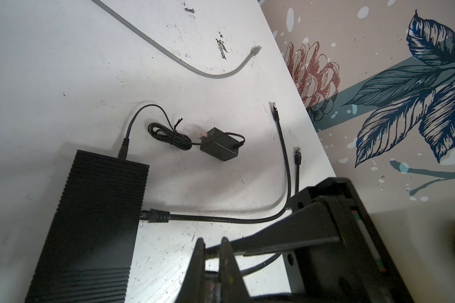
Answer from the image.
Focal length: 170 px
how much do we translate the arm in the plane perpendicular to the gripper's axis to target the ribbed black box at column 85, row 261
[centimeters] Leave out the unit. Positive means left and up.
[+10.0, -5.0]
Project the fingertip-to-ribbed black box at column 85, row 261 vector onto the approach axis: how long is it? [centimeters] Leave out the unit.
2.4
